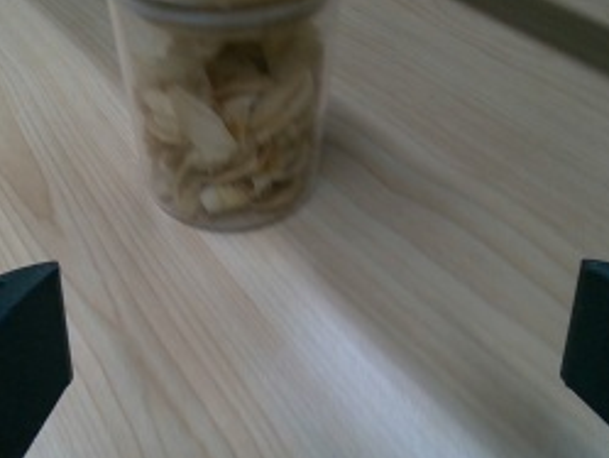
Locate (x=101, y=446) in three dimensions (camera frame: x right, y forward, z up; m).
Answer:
(-0.055, 0.138, -0.059)

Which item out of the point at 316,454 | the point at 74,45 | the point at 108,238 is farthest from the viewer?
the point at 74,45

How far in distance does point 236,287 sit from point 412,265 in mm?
62

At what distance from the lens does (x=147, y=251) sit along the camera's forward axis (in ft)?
0.60

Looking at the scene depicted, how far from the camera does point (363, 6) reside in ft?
1.02

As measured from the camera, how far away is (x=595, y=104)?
263 mm

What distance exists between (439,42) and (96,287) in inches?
8.59

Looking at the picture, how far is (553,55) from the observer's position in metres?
0.29

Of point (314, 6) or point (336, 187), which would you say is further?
point (336, 187)

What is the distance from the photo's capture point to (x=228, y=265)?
182mm

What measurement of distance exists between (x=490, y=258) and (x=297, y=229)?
70mm

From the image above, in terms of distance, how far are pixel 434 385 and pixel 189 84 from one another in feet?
0.38

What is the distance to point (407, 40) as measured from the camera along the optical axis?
28.9 centimetres

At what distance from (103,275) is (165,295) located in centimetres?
2.3

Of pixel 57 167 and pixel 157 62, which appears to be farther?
pixel 57 167

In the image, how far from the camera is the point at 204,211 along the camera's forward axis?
0.618ft

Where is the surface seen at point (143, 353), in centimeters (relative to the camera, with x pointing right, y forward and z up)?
(-4.9, 15.7, -3.8)

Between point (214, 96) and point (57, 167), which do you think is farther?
point (57, 167)

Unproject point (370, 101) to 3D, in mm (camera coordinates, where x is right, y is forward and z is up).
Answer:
(30, 251, 59)

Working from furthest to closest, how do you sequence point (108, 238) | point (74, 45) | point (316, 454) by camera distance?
point (74, 45) > point (108, 238) > point (316, 454)

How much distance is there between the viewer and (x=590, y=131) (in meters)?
0.25

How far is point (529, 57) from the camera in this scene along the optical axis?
0.29m

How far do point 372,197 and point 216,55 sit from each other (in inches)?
3.39
